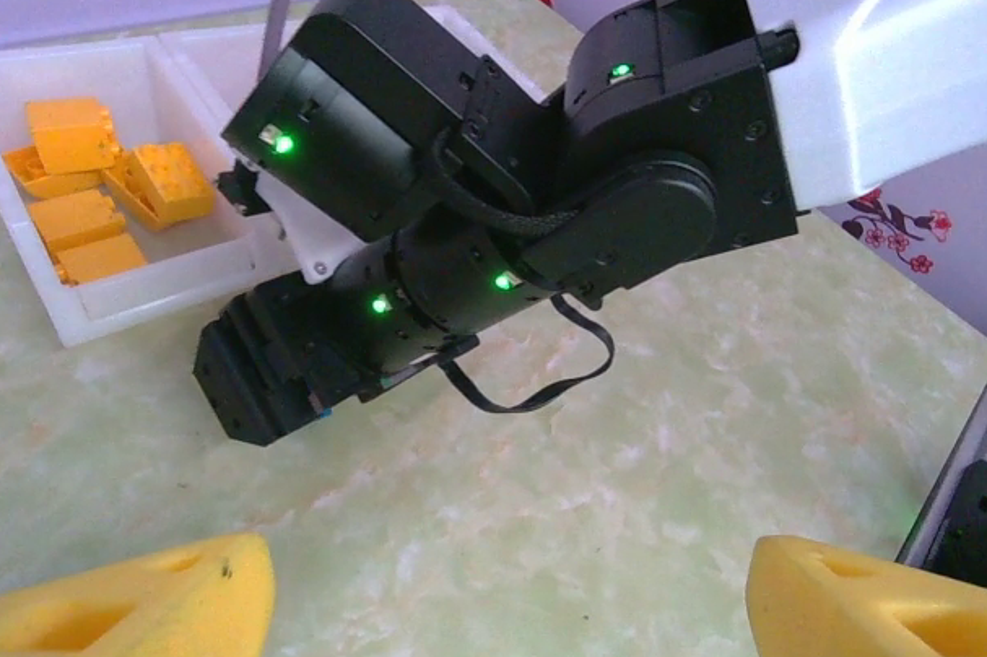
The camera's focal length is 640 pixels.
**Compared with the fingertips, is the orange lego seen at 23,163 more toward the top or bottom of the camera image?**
Top

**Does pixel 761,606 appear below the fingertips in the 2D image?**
Yes

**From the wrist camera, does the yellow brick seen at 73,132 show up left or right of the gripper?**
Left

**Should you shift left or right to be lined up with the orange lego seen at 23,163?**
Left

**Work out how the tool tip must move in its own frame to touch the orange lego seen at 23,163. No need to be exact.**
Left 0.31 meters, then down 0.03 meters, then forward 0.32 meters

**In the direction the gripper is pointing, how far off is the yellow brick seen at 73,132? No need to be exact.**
0.32 meters

